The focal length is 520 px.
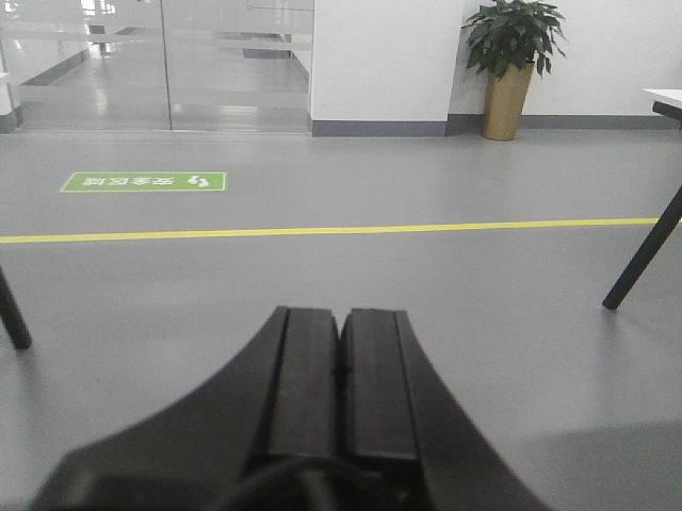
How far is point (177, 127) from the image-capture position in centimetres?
345.2

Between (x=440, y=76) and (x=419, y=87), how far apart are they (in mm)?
167

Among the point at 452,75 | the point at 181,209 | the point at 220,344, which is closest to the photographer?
the point at 220,344

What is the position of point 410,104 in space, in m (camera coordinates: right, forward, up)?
(0.556, 3.648, 0.878)

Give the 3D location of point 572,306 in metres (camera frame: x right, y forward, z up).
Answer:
(0.827, 1.811, -0.255)

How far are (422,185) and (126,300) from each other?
171.1 cm

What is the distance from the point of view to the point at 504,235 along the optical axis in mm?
2311

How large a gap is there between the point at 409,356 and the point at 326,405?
2.4 cm

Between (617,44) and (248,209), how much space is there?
3.251 m

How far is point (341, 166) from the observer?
3.095m

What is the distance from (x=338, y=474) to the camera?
3.39 inches

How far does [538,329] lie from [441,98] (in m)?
2.361

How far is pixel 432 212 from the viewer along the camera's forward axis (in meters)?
2.514

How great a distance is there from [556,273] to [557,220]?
1.861 ft

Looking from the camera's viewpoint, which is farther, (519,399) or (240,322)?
(240,322)

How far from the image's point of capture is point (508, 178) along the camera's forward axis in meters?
3.063

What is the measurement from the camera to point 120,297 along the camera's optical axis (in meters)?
1.691

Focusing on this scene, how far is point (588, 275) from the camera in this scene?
2027mm

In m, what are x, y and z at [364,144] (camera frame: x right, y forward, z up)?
(0.234, 3.555, 0.591)

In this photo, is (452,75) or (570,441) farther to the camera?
(452,75)

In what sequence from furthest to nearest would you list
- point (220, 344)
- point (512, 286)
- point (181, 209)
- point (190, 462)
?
point (181, 209), point (512, 286), point (220, 344), point (190, 462)

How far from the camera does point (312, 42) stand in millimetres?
3407
